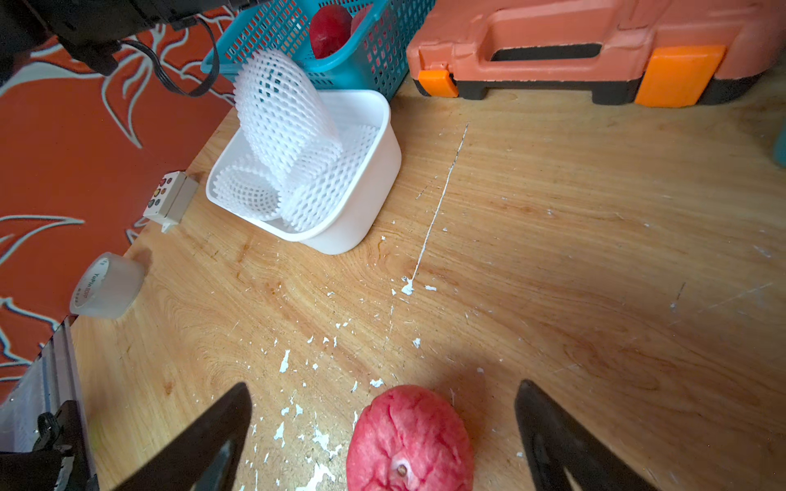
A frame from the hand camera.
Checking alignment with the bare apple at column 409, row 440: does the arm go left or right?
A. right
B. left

A. right

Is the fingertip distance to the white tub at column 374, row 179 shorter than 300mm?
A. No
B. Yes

B. Yes

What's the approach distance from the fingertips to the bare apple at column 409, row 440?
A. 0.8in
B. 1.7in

A. 0.8in

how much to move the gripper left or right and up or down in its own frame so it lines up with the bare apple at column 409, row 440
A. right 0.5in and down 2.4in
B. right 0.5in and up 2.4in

A. right 0.5in and down 2.4in

